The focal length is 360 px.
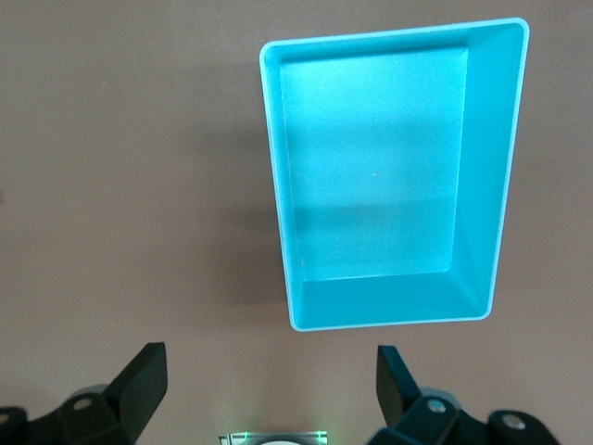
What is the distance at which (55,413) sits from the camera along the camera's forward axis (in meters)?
0.10

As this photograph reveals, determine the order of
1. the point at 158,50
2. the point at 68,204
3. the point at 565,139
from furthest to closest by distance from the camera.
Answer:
the point at 68,204, the point at 565,139, the point at 158,50

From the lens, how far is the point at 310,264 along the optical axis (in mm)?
516

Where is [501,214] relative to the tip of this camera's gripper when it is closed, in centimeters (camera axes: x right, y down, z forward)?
(22.8, -7.0, 21.8)

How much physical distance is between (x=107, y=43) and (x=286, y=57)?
0.697 ft

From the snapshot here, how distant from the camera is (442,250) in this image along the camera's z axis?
0.50 meters

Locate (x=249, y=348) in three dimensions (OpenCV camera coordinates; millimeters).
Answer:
(-79, 199, 573)

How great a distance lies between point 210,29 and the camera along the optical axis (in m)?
0.41

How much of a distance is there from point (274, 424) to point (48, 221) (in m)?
0.49

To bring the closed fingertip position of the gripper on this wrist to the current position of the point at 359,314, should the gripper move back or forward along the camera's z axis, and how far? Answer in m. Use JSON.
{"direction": "forward", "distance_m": 0.281}

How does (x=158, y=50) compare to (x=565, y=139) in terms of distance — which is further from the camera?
(x=565, y=139)

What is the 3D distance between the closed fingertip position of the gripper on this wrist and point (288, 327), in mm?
407

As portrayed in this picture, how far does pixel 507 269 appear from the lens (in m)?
0.52

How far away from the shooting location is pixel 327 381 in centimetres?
59.7

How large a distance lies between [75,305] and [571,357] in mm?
790

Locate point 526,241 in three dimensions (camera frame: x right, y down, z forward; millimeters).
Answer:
(321, 25, 500)

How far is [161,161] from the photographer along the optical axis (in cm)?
46.5

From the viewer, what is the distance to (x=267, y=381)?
598mm

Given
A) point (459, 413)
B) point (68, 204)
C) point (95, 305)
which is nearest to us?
point (459, 413)

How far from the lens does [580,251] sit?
505 mm

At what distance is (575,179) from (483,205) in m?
0.16

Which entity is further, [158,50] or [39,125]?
[39,125]

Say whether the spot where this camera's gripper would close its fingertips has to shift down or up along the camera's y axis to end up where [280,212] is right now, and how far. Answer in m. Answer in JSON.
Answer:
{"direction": "up", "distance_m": 0.072}

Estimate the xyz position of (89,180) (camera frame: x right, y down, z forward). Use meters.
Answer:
(-0.280, -0.058, 0.475)

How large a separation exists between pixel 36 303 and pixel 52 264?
0.261 feet

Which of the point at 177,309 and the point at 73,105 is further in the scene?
the point at 177,309

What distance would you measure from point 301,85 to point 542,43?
281mm
